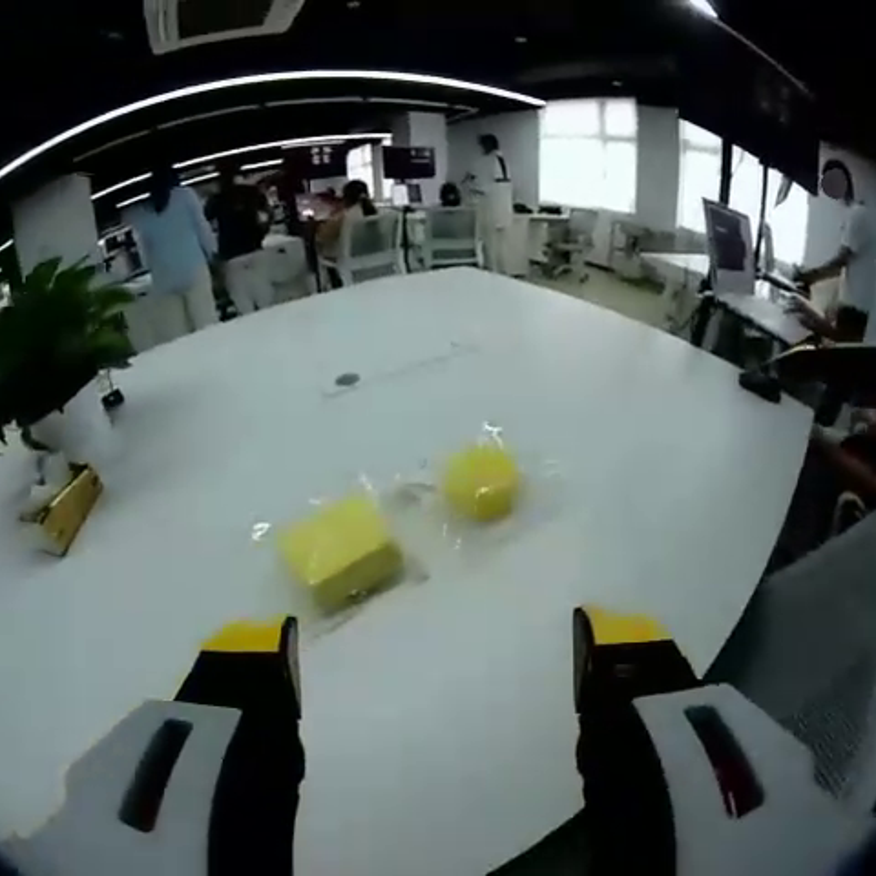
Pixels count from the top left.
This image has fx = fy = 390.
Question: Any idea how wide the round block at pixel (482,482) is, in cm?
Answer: roughly 7.4 centimeters

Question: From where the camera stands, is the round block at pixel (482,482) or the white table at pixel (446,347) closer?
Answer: the round block

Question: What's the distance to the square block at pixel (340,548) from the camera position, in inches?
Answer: roughly 11.6 inches

